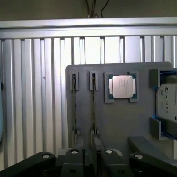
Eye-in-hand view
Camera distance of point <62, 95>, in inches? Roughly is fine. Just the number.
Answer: 14
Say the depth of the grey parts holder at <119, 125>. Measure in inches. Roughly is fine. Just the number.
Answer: 14
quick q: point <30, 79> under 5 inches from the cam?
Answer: No.
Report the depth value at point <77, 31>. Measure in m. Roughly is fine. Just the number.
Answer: 0.34
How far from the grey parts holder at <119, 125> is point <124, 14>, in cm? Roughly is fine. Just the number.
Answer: 106
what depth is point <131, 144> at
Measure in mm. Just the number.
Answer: 329
